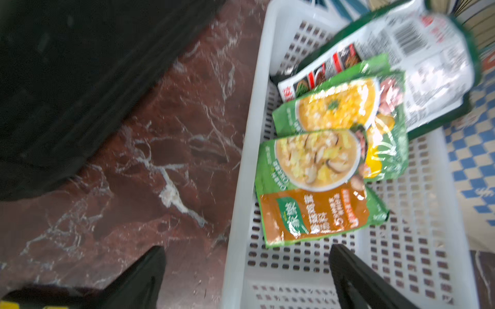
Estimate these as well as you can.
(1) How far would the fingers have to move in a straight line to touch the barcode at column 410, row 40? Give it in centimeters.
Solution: ~28.6 centimeters
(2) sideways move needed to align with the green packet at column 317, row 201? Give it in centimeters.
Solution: right: 8.6 centimeters
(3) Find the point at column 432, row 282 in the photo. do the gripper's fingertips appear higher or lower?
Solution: higher
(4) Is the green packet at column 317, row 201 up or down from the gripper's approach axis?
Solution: down
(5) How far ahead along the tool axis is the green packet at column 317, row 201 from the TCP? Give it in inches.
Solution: ~4.0 inches
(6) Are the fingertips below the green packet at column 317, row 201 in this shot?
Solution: yes
